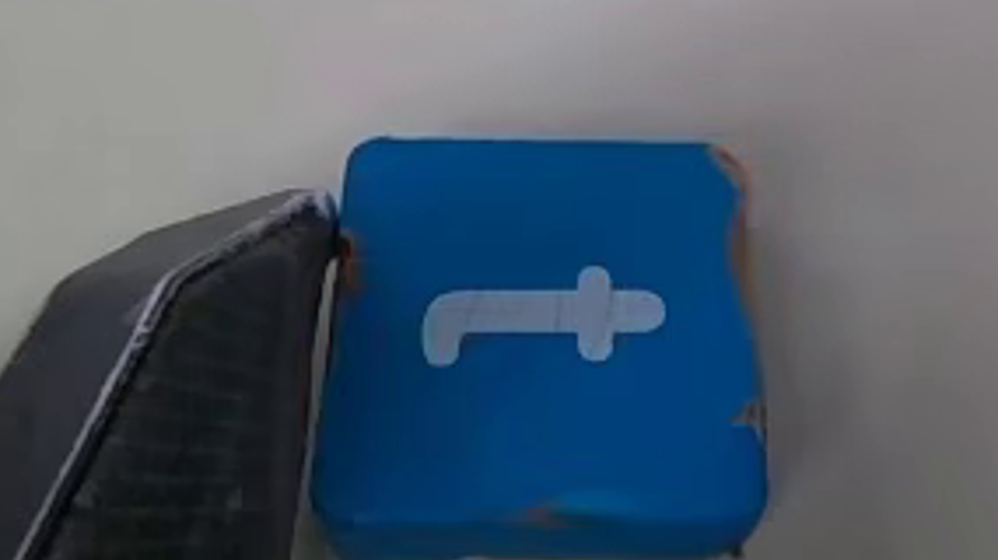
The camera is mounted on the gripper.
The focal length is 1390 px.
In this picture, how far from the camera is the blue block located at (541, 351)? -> Maybe 97 mm.
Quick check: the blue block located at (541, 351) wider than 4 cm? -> No
